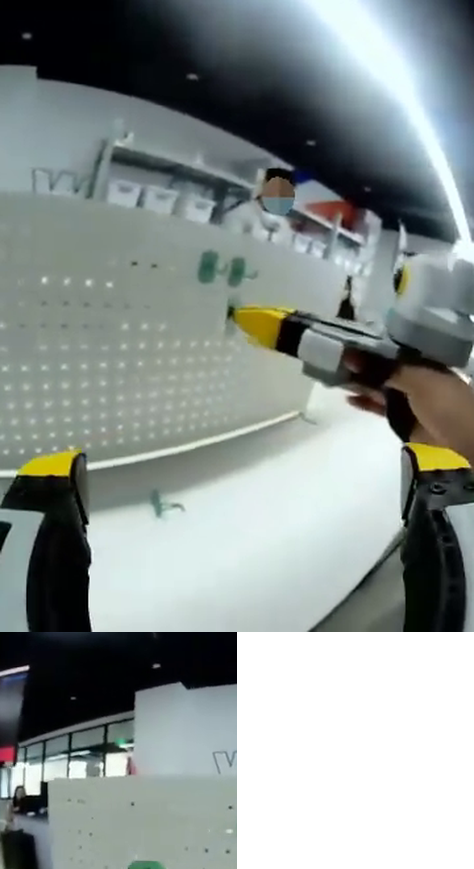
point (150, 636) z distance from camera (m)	2.14
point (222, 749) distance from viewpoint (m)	2.52
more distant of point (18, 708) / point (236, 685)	point (236, 685)
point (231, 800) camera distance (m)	0.21
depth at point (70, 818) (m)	0.35
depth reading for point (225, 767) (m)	2.47
